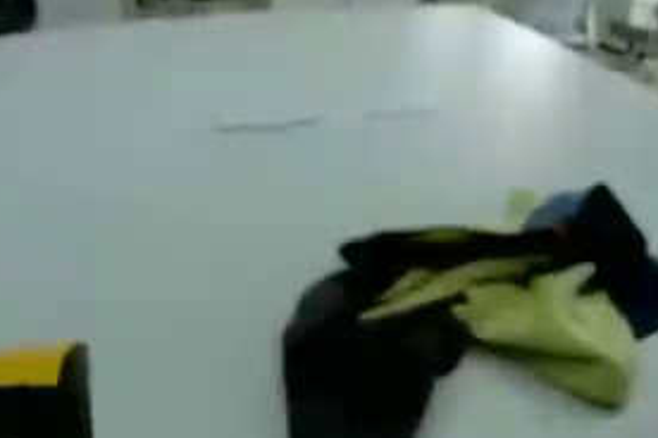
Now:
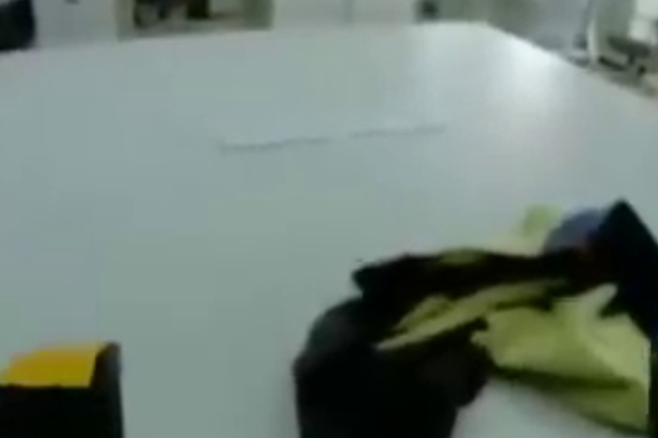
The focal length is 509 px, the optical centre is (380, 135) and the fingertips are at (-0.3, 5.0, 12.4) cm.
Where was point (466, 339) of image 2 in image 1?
[446, 311]
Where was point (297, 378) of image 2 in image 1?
[285, 346]
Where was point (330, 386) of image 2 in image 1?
[315, 354]
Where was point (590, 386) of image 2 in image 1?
[564, 360]
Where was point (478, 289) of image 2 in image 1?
[459, 264]
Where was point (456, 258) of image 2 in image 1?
[440, 234]
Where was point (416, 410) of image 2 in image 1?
[398, 378]
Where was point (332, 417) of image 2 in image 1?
[317, 384]
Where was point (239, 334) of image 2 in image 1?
[230, 305]
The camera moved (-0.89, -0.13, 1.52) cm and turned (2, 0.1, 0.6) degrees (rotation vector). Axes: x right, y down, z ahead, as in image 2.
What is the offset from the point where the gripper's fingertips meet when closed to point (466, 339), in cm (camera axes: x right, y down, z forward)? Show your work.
Match in image 1: (446, 311)
Lens distortion: too large to triangulate
Estimated depth ≈ 29.7 cm
Right of the camera ≈ 5.4 cm
Down from the camera ≈ 12.8 cm
From the fingertips = (right, down, depth) − fingertips = (5.4, 12.8, 29.7) − (-0.3, 5.0, 12.4) = (5.7, 7.8, 17.3) cm
Would the fingertips close on that exact spot? no
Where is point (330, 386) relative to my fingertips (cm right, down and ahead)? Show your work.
Match in image 1: (315, 354)
Lens distortion: noticeable, but triangulation still works here
With the camera's turn undone = (315, 354) rotated by (-2, -0.1, -0.6) degrees = (315, 376)
Parallax in x = 315 − 330 = -15 px
Pixels from centre = 315 − 380 = -65 px
Depth = (focal length × move right − pixels from centre × move ahead) / parallax = (509 × (-0.89) − (-65) × 1.52) / (-15) = (-453.01 − (-98.8)) / (-15) = -354.21 / (-15) = 23.6 cm
Right of the camera ≈ -2.6 cm
Down from the camera ≈ 12.8 cm
From the fingertips = (right, down, depth) − fingertips = (-2.6, 12.8, 23.6) − (-0.3, 5.0, 12.4) = (-2.3, 7.8, 11.2) cm
Would the fingertips close on that exact spot? no
